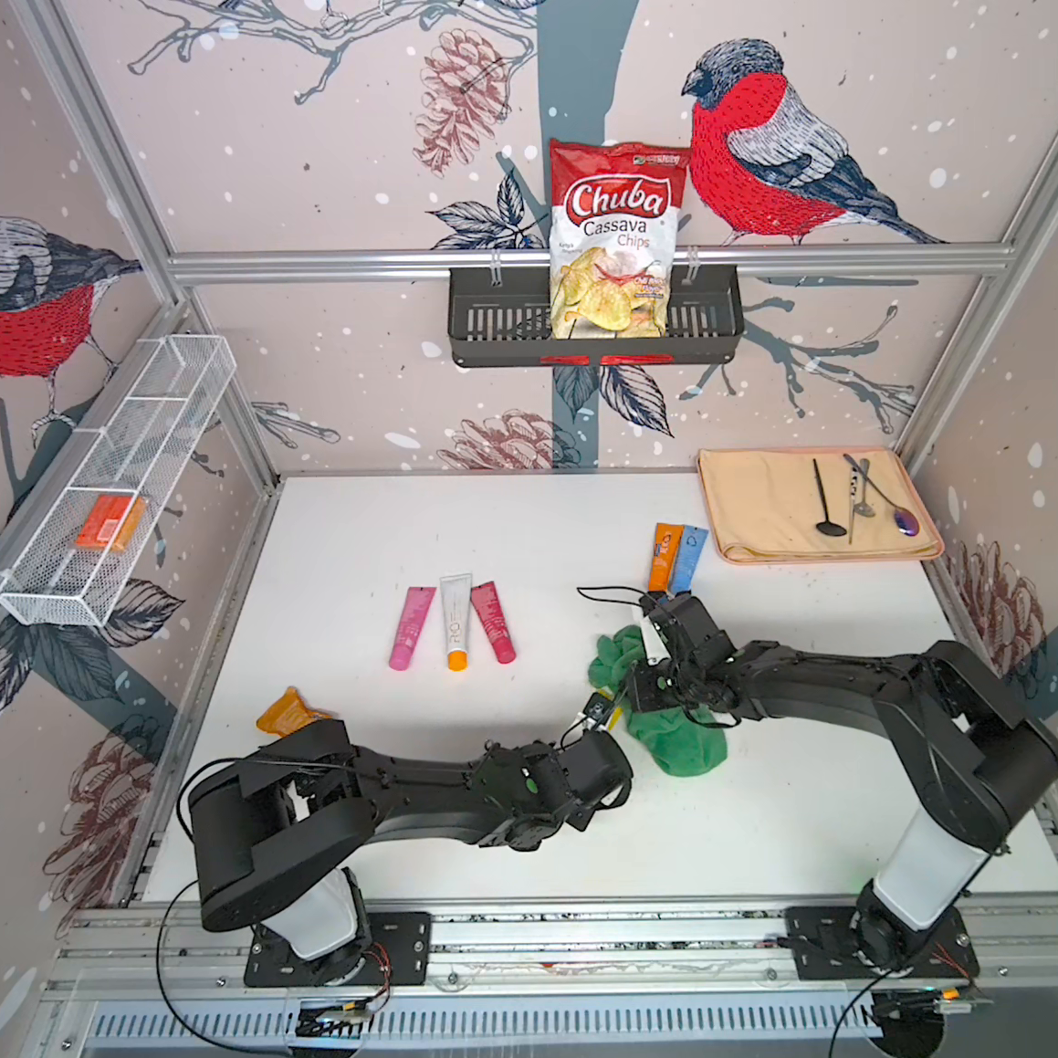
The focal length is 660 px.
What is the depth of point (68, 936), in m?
0.765
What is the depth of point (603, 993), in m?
0.734
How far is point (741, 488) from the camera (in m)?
1.195
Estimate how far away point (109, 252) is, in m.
0.855
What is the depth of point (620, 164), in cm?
85.9
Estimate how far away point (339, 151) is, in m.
0.870
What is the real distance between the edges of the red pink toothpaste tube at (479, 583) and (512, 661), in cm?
14.2
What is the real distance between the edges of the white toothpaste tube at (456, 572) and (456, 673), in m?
0.169
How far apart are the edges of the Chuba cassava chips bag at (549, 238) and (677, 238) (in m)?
0.170
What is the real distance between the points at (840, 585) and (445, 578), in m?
0.642
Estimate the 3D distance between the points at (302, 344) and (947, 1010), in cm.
121.9
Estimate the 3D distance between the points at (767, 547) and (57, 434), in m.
1.005
